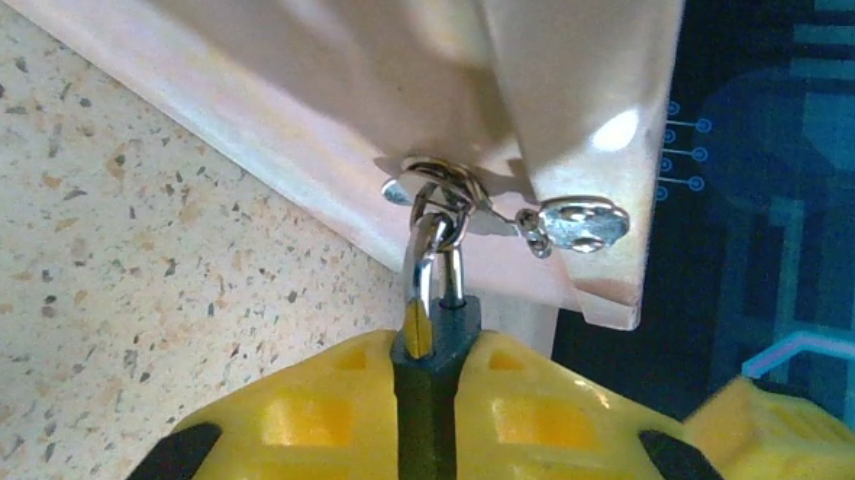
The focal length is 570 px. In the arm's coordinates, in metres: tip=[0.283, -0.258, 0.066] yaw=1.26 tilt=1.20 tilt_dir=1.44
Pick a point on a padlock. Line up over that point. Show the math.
Padlock: at (434, 385)
Going straight down, the gripper lands at: (172, 297)
Gap right in the image ≈ -0.014 m (measured parallel to the ground, though from here the point appears right of the landing spot)
Gap up in the image ≈ 0.009 m (measured parallel to the ground, though from here the point appears below the landing spot)
Image right, in the arm's axes = (cos(yaw), sin(yaw)) = (cos(1.26), sin(1.26)) = (0.306, 0.952)
Image up, in the arm's axes = (-sin(yaw), cos(yaw)) = (-0.952, 0.306)
Move = gap right * image right + gap up * image up = -0.014 * (0.306, 0.952) + 0.009 * (-0.952, 0.306) = (-0.013, -0.011) m
Target = tip + move = (0.283, -0.258) + (-0.013, -0.011) = (0.270, -0.269) m
Length of the move = sqrt((-0.013)^2 + (-0.011)^2) = 0.017 m
Lined up before the move (within 0.02 m)? 0.017 < 0.02, so yes
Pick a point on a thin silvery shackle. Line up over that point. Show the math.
Thin silvery shackle: at (429, 264)
Going straight down, the gripper lands at: (172, 297)
Gap right in the image ≈ -0.005 m (measured parallel to the ground, though from here the point appears right of the landing spot)
Gap up in the image ≈ 0.022 m
Image right, in the arm's axes = (cos(yaw), sin(yaw)) = (cos(1.26), sin(1.26)) = (0.306, 0.952)
Image up, in the arm's axes = (-sin(yaw), cos(yaw)) = (-0.952, 0.306)
Move = gap right * image right + gap up * image up = -0.005 * (0.306, 0.952) + 0.022 * (-0.952, 0.306) = (-0.022, 0.002) m
Target = tip + move = (0.283, -0.258) + (-0.022, 0.002) = (0.261, -0.256) m
Length of the move = sqrt((-0.022)^2 + 0.002^2) = 0.022 m
Lined up before the move (within 0.02 m)? 0.022 >= 0.02, so no
